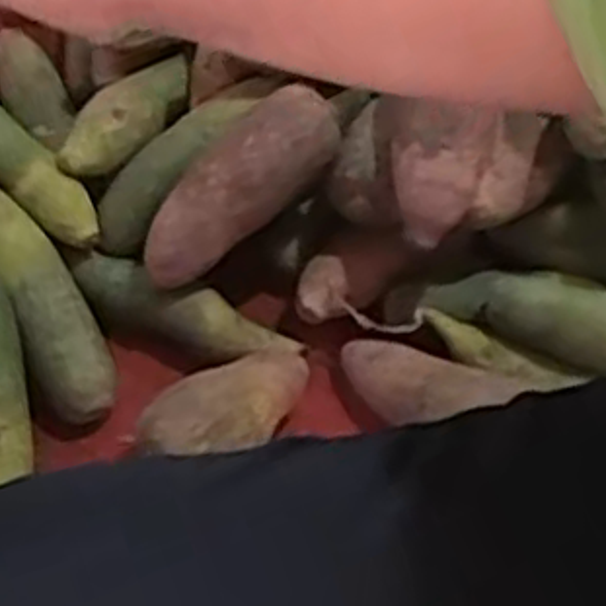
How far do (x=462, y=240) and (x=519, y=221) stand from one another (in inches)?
1.90

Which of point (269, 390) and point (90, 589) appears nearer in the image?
point (90, 589)

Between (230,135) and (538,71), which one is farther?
(230,135)

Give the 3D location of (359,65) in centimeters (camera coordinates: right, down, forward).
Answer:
(2.0, -8.5, 39.9)

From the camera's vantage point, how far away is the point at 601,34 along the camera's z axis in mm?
368

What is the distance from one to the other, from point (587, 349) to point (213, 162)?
11.37 inches

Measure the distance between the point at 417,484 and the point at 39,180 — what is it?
56.4 cm

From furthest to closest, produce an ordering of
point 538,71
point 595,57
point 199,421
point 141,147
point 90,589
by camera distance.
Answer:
point 141,147 > point 199,421 > point 538,71 > point 595,57 > point 90,589

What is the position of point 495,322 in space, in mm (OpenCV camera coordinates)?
(141, 13, 839)

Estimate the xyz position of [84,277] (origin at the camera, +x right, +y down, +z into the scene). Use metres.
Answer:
(-0.166, -0.020, 0.849)

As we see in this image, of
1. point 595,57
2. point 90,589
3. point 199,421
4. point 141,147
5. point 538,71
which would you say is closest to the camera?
point 90,589

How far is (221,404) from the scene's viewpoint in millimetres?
755

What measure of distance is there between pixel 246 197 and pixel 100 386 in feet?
0.558

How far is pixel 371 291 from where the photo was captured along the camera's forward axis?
0.876m

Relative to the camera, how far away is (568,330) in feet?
2.594

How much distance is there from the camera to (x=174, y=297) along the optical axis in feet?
2.762

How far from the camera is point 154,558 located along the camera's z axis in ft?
0.951

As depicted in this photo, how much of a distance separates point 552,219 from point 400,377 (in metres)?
0.184

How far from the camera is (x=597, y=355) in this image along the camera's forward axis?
778mm

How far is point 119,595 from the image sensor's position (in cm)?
28.4

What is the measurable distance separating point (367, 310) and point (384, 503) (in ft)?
1.827

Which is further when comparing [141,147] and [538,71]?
[141,147]

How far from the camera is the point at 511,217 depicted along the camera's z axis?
85.6 centimetres
